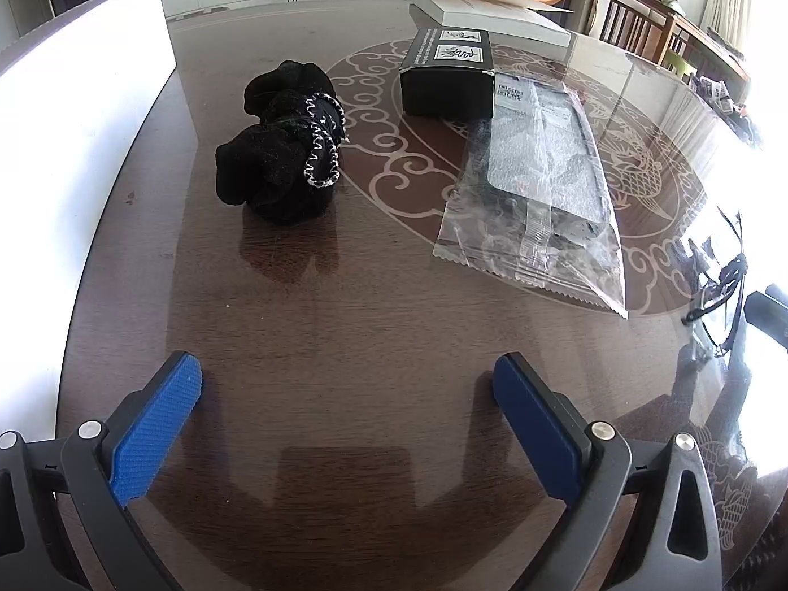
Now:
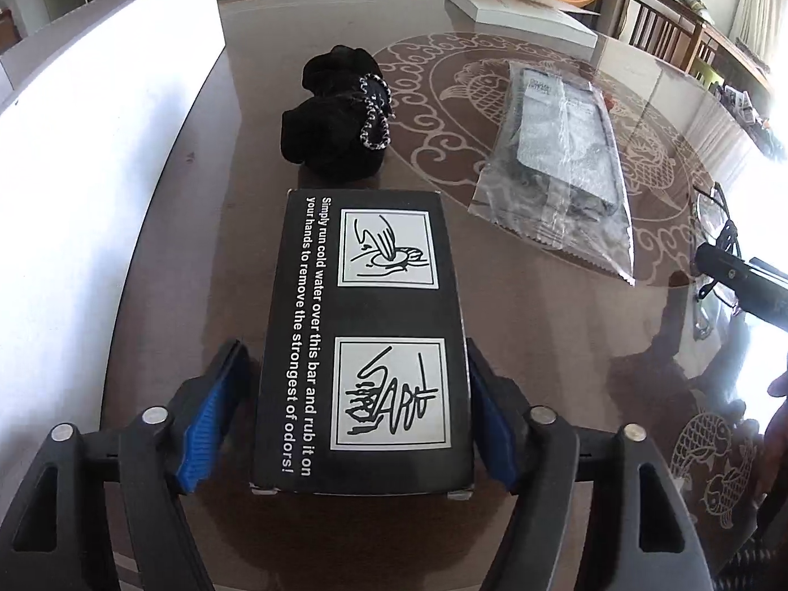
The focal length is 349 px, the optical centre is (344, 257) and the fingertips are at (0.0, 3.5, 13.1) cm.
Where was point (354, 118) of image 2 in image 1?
[298, 149]
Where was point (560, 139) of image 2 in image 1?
[537, 153]
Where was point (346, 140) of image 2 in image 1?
[289, 177]
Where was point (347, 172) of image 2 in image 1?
[294, 211]
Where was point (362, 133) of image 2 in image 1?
[307, 167]
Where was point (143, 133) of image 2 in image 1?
[80, 173]
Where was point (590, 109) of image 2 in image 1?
[567, 114]
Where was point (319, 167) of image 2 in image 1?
[262, 208]
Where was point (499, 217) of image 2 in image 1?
[470, 258]
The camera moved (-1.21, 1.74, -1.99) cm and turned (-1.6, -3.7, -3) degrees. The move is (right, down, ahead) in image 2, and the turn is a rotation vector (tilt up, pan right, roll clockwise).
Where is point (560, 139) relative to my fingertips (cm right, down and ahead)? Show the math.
Same point in image 1: (537, 153)
Lens distortion: too large to triangulate
Depth ≈ 18.5 cm
Right of the camera ≈ 14.0 cm
Down from the camera ≈ -7.7 cm
Offset = (right, down, depth) - fingertips = (14.0, -7.7, 18.5) - (0.0, 3.5, 13.1) = (14.0, -11.2, 5.4) cm
Between the fingers? no
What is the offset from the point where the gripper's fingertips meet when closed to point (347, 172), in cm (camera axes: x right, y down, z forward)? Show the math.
Same point in image 1: (294, 211)
Lens distortion: small
Corrected for the turn = (294, 211) rotated by (1.6, 3.7, 3) degrees = (319, 199)
Shift in x = 319 - 347 = -28 px
Pixels from centre = 319 - 344 = -25 px
Depth = (focal length · move right - pixels from centre · move ahead) / shift = (349 · (-1.21) - (-25) · (-1.99)) / (-28) = (-422.29 - 49.75) / (-28) = -472.04 / (-28) = 16.9 cm
Right of the camera = (x - centre x) · depth / focal length = (347 - 344) · 16.9 / 349 = 0.1 cm
Down from the camera = (y - centre y) · depth / focal length = (172 - 257) · 16.9 / 349 = -4.1 cm
Offset = (right, down, depth) - fingertips = (0.1, -4.1, 16.9) - (0.0, 3.5, 13.1) = (0.1, -7.6, 3.8) cm
Between the fingers? no
